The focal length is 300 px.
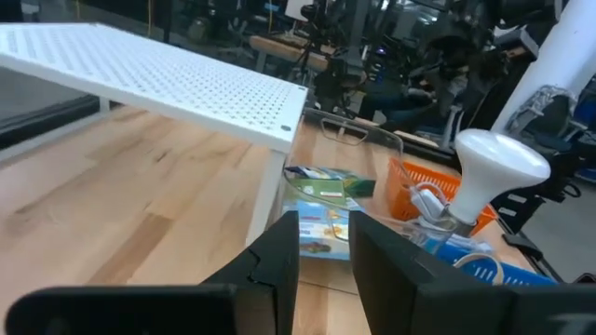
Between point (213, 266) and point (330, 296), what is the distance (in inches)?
4.67

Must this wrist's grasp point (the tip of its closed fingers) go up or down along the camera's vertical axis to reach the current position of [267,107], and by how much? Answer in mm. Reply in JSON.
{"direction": "up", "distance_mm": 85}

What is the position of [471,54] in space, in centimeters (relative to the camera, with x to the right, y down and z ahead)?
(25.4, -17.2, 44.3)

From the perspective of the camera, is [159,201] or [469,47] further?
[469,47]

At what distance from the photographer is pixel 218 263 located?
29.7 centimetres

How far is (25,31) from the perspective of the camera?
31.1 cm

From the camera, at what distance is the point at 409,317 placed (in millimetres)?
62

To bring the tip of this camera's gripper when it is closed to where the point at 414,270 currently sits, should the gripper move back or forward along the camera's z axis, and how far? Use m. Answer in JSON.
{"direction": "back", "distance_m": 0.046}

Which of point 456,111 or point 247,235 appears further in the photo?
point 456,111

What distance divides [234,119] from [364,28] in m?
0.54

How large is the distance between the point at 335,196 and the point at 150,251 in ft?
0.64

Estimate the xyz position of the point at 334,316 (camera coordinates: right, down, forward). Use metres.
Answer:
(0.033, 0.137, 0.281)

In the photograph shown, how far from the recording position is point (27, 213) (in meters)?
0.28

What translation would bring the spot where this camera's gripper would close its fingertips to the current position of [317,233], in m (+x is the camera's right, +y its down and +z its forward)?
(0.006, 0.041, 0.180)

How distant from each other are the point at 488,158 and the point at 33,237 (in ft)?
1.41

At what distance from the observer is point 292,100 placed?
36.4 cm

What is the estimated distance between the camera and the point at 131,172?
0.38m

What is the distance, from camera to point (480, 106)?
68.4 cm

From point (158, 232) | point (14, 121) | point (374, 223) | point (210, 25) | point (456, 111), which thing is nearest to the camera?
point (374, 223)

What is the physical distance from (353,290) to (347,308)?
2.4cm

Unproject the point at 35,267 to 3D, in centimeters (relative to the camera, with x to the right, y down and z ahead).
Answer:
(-21.4, 7.9, 24.2)

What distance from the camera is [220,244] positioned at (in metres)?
0.32

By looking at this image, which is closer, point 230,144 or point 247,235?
point 247,235

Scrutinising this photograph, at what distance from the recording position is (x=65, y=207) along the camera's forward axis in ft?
0.99

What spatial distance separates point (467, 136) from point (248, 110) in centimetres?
23.5

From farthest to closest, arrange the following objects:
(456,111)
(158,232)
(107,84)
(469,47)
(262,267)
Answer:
(456,111) > (469,47) > (158,232) > (107,84) > (262,267)

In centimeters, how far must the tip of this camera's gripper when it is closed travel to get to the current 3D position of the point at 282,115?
20.9
